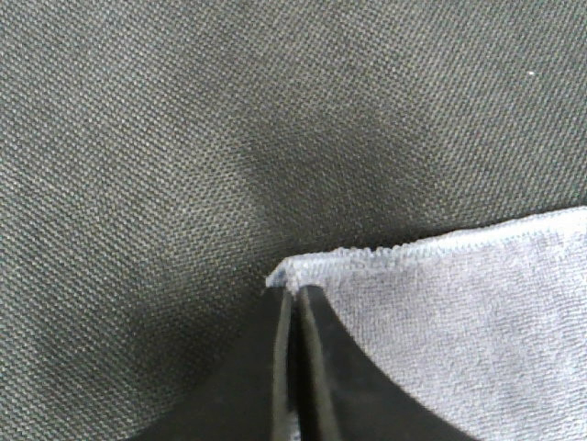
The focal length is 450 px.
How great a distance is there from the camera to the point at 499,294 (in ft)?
0.444

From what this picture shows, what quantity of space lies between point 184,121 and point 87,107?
30 mm

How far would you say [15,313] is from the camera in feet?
0.429

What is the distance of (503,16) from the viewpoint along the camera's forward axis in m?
0.149

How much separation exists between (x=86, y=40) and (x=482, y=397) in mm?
160

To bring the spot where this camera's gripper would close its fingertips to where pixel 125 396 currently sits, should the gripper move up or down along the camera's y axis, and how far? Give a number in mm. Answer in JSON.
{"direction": "down", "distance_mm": 24}

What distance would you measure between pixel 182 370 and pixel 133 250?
3.8cm

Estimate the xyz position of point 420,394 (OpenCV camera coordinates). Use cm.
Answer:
(3.6, 5.5, 12.9)

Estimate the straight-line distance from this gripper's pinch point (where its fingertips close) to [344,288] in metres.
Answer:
0.020

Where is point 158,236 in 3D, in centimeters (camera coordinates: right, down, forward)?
(-4.0, 1.1, 13.6)

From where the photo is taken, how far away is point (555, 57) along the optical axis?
0.147 meters

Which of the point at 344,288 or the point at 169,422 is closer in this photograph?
the point at 169,422

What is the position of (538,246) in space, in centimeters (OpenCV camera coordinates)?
(7.5, 1.4, 13.8)

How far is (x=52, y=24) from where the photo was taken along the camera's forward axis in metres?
0.144

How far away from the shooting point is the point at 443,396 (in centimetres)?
12.9

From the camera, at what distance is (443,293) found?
134 millimetres

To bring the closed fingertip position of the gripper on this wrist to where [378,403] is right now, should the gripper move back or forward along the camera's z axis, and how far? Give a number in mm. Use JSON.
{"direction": "back", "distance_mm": 53}

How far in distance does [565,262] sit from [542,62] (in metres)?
0.064

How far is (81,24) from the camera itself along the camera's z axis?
14.4cm

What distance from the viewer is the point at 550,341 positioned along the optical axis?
0.439ft

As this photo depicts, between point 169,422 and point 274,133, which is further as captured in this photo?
point 274,133

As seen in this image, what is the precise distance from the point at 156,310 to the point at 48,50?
0.287 ft

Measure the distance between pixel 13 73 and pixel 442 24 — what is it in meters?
0.136

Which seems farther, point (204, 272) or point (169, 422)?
point (204, 272)

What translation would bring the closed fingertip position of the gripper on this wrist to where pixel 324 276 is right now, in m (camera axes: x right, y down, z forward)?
(0.010, -0.010, 0.011)
